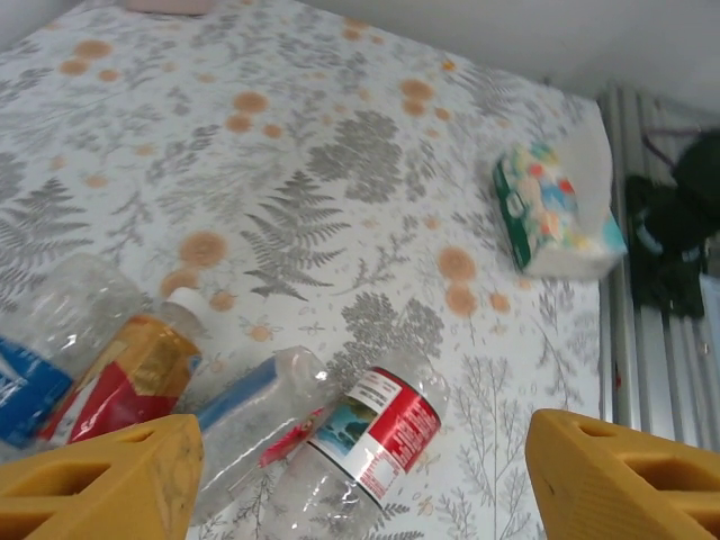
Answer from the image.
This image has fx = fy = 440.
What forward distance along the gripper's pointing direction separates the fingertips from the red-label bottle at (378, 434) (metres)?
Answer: 0.128 metres
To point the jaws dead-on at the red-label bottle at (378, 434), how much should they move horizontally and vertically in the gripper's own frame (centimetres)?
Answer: Right 1.1 centimetres, then down 13.1 centimetres
